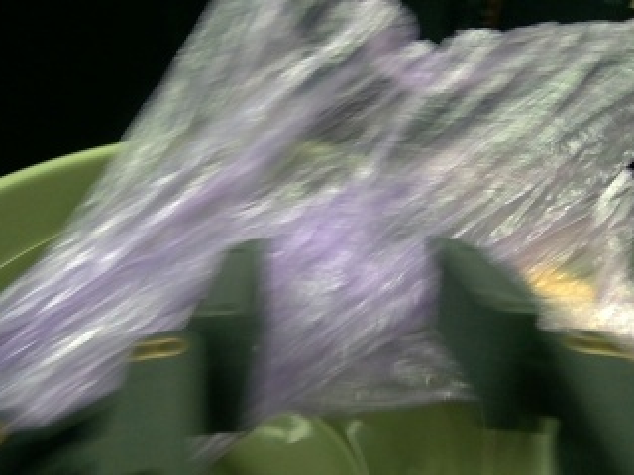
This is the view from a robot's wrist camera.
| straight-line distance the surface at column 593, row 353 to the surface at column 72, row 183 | 197 millimetres |
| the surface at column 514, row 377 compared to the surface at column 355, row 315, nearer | the surface at column 514, row 377 |
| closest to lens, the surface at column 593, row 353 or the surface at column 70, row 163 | the surface at column 593, row 353 |
